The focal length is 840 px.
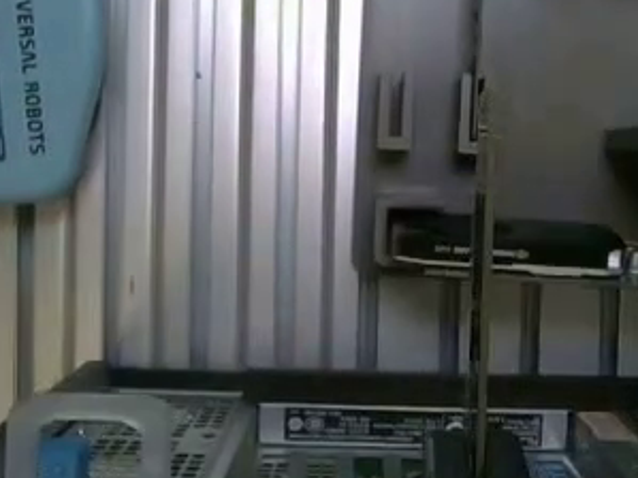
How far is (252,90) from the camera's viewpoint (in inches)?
15.66

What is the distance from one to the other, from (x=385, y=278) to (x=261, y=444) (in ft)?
0.311

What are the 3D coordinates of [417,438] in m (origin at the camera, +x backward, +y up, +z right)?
(-0.389, -0.092, 0.046)

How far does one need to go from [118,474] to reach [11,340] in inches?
5.48

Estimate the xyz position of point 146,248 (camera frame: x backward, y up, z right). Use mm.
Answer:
(-405, -4, -80)

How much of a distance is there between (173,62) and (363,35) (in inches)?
3.52

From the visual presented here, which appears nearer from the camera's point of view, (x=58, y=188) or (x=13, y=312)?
(x=58, y=188)

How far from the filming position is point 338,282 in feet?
1.322

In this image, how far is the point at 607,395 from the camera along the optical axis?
38.7 centimetres

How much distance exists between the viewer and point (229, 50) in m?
0.396

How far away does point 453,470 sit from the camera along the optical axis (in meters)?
0.132

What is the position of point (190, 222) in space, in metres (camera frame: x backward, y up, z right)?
(-0.403, 0.008, -0.059)

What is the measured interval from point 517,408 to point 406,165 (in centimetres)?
12.5

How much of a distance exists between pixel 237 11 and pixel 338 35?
0.048 meters

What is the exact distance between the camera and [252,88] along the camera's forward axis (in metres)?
0.398

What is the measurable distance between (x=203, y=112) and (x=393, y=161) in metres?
0.092

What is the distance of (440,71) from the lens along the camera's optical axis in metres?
0.387

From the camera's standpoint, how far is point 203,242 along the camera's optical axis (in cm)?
40.4

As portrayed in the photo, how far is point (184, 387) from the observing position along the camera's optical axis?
39.7 centimetres

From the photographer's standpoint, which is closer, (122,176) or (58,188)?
(58,188)
